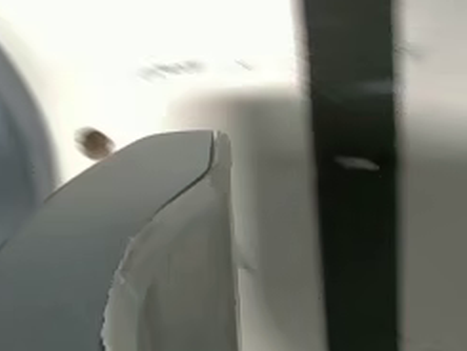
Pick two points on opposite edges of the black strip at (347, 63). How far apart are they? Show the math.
Actual size: about 1.8 cm
Edge pixels: (307, 65), (393, 62)
Apparent size = sqrt((393 - 307)^2 + (65 - 62)^2) = 86 px
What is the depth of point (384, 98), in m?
0.16
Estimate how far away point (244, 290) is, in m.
0.20
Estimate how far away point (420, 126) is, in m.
0.16
